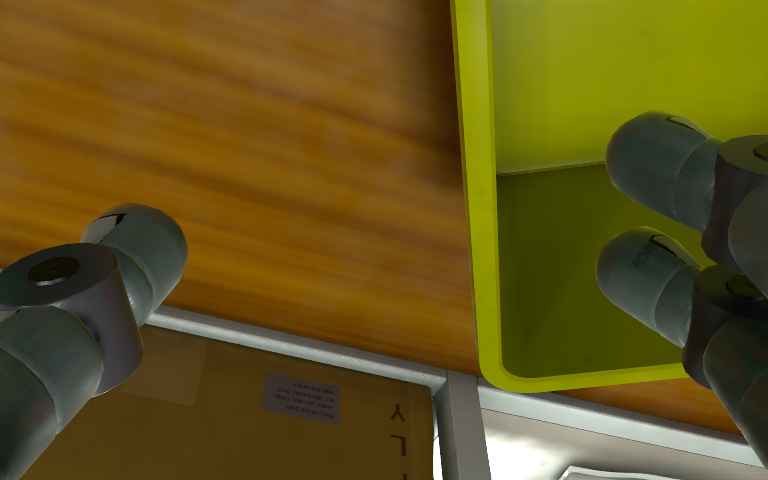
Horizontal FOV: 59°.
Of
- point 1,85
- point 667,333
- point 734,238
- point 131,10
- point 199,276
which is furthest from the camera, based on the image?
point 199,276

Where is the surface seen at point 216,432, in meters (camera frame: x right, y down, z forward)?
(-0.109, 0.125, 0.445)

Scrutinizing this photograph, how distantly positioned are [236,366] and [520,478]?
314 mm

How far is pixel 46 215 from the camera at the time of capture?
43.1 cm

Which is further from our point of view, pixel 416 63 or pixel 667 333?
pixel 416 63

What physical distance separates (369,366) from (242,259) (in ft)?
0.441

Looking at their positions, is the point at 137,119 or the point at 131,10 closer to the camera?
the point at 131,10

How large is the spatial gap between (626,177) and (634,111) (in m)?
0.297

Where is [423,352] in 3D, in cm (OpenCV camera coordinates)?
(3.1, 8.8, 53.4)

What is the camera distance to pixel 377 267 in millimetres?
470

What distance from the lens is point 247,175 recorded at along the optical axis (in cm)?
41.5

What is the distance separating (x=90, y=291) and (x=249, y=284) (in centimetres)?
38.2

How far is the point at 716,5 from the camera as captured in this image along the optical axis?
1.138 ft

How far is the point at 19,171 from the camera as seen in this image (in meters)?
0.408

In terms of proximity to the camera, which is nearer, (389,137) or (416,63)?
(416,63)

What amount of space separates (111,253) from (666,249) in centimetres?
9.4

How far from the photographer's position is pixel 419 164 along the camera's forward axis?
413 mm

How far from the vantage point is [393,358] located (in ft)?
1.750

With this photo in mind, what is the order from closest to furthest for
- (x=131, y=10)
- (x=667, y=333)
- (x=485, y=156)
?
(x=667, y=333) < (x=485, y=156) < (x=131, y=10)

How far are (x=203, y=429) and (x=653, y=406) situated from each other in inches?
15.01

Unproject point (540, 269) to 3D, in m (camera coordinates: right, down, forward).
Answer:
(0.083, 0.016, 0.363)

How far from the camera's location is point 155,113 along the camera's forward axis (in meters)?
0.384

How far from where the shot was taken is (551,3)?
0.344 m
